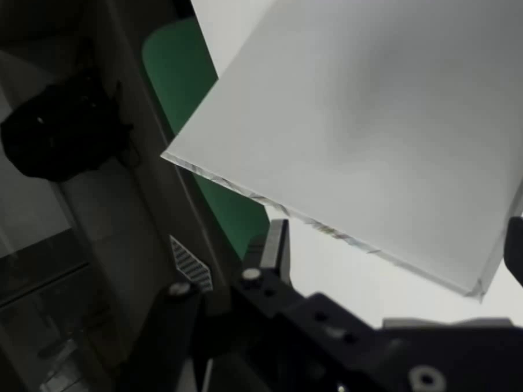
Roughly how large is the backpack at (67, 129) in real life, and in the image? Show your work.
Physical size ≈ 46.3 cm
Edges: (13, 164), (115, 100)
Size in the image = √((115 - 13)² + (164 - 100)²) = 120 px
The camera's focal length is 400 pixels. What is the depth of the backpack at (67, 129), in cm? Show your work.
Distance = focal length × physical size / size in the image = 400 × 46.3 / 120 = 154.3 cm
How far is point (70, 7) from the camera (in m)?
1.388
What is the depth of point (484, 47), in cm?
21.3
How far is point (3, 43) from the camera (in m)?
1.543
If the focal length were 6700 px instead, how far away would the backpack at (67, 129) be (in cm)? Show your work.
Distance = focal length × physical size / size in the image = 6700 × 46.3 / 120 = 2585.1 cm
